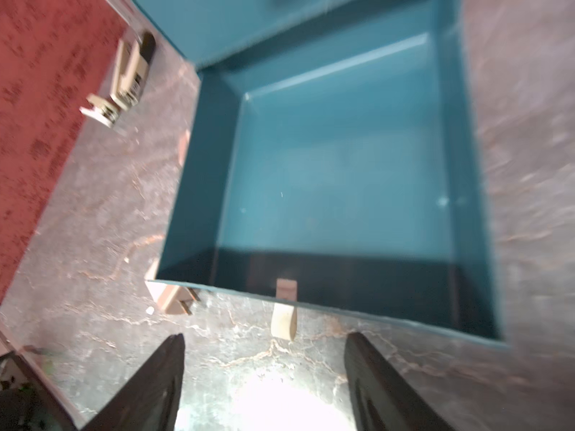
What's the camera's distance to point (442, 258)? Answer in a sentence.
Its depth is about 15.4 cm.
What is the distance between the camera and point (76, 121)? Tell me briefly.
52.7 cm, roughly.
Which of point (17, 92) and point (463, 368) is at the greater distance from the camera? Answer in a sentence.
It's point (17, 92).
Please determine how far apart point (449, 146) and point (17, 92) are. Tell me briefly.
Looks like 73.4 cm.
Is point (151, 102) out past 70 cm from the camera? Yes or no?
no
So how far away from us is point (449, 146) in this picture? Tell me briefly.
Looks like 16.5 cm.
